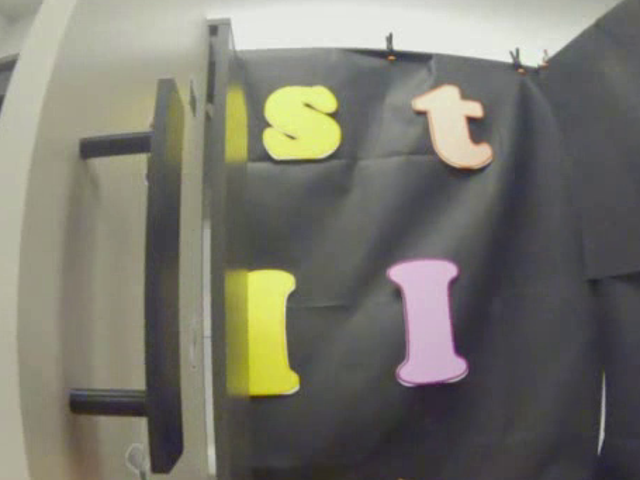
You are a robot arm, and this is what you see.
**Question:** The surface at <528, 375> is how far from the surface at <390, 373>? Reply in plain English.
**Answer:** Around 31.5 centimeters.

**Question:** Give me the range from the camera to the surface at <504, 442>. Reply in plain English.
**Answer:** That's 83.8 centimeters.

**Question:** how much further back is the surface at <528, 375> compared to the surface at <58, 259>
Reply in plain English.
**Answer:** The gap is 75.7 centimeters.

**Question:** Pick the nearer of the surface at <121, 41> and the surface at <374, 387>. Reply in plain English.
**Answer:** It's the surface at <121, 41>.

